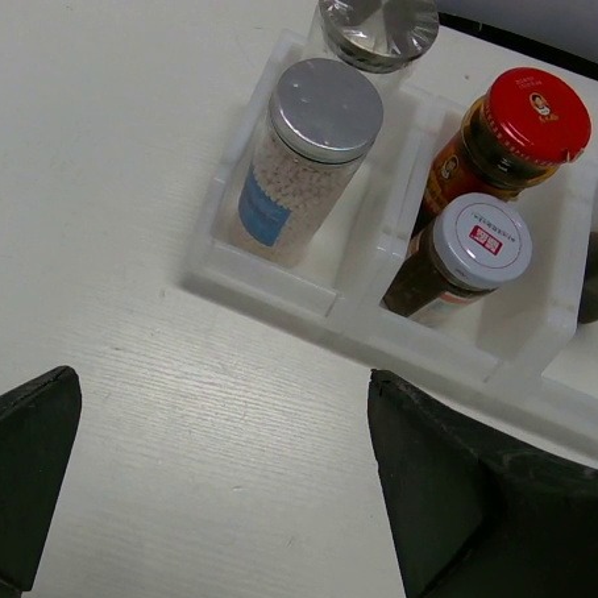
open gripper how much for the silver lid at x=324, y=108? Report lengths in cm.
5.5 cm
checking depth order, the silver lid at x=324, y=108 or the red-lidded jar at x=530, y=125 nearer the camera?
The silver lid
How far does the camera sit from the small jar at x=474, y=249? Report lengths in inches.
12.1 in
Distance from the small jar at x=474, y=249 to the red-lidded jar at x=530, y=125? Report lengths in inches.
3.0 in
